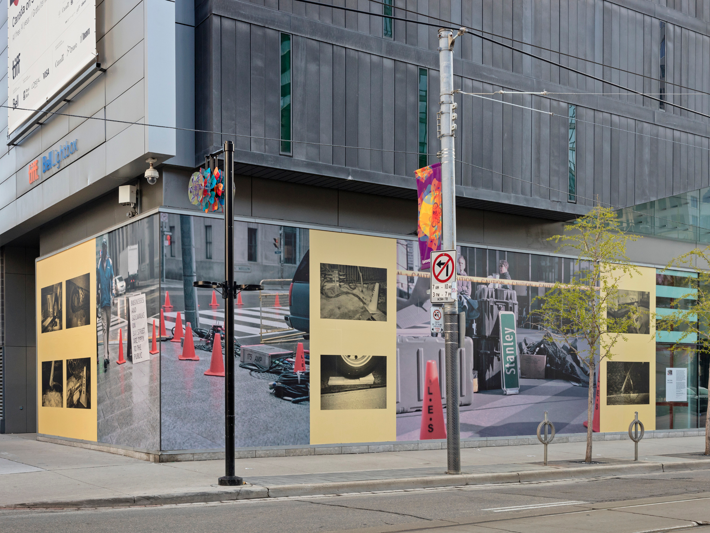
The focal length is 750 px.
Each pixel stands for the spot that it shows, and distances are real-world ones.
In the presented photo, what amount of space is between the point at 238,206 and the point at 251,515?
27.6 feet

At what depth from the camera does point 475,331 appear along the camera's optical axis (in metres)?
19.2

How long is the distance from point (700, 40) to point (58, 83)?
776 inches

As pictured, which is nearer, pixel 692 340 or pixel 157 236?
pixel 157 236

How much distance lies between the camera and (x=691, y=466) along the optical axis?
16.5 metres

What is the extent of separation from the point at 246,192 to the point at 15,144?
9.06 m

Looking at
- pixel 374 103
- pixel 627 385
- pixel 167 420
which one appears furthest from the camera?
pixel 627 385

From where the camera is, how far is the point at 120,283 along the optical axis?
55.2ft

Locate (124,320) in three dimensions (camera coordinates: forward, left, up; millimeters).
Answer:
(16566, 5046, -1180)

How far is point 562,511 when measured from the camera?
10130 mm

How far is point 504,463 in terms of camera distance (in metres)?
15.6

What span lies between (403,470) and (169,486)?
4491mm

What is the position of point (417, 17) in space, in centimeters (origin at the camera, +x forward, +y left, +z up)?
(1855, -153, 612)

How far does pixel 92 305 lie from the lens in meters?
18.2

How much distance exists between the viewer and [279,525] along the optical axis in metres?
8.88

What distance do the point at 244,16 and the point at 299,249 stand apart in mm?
5057

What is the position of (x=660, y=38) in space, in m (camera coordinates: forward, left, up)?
(23.38, -9.50, 7.07)

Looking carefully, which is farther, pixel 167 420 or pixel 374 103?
pixel 374 103

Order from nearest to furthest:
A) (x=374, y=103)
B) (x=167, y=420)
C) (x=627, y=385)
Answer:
(x=167, y=420) → (x=374, y=103) → (x=627, y=385)

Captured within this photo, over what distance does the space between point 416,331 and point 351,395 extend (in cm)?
237

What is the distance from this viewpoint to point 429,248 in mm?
16454

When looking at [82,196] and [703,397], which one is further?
[703,397]

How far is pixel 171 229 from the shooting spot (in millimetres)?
15365
